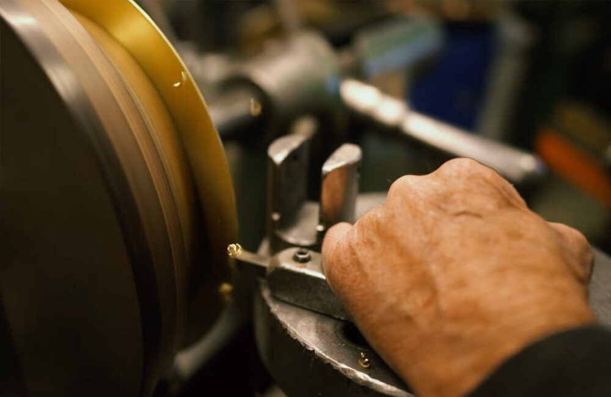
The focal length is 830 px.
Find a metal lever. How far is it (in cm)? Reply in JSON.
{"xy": [440, 134], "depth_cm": 60.4}
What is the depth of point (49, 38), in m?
0.33
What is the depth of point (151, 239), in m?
0.34
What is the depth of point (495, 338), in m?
0.31
